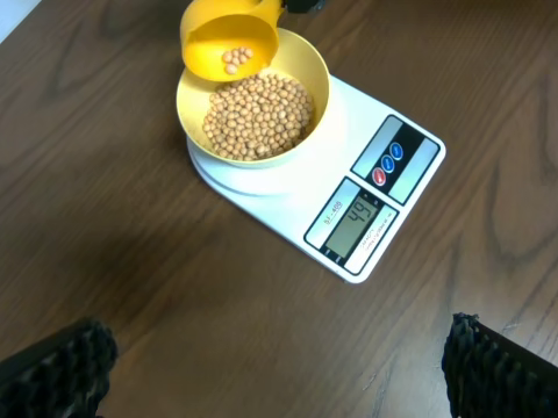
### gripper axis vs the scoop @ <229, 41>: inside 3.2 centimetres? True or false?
False.

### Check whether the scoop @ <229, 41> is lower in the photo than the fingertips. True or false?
False.

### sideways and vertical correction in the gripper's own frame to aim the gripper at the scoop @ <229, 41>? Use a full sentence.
Move the gripper 3.5 centimetres to the left and 6.3 centimetres up.

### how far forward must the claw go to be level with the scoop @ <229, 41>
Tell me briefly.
Looks like 20.6 centimetres.

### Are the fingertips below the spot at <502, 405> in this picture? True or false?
False.

